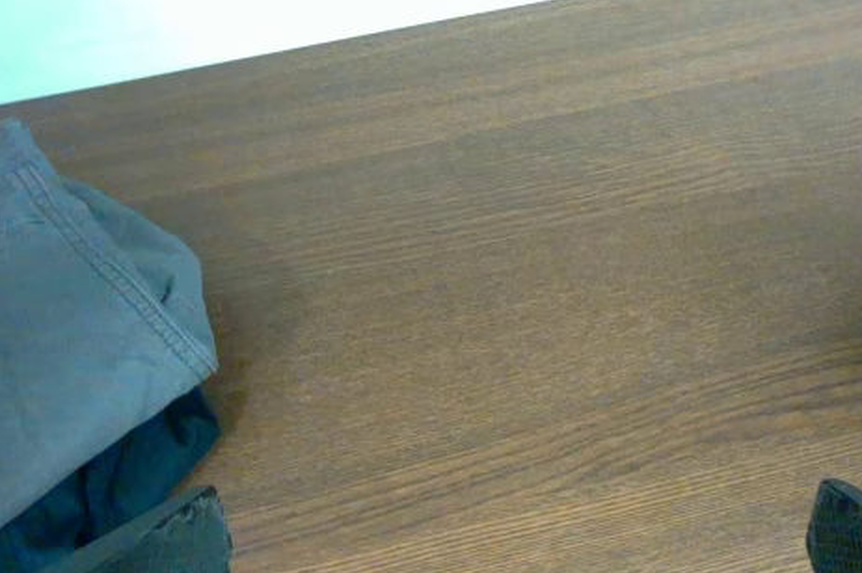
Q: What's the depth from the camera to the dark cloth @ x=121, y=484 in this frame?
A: 30.6 centimetres.
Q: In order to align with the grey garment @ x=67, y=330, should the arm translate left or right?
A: Left.
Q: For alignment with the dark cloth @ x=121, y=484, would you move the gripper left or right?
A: Left.
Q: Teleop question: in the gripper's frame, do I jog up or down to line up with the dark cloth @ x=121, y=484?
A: Down.
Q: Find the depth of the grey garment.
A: 29.8 centimetres.
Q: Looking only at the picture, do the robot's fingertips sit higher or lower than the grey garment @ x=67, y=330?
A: Lower.
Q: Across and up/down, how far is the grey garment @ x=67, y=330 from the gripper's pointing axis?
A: 22.7 centimetres left; 7.1 centimetres down.
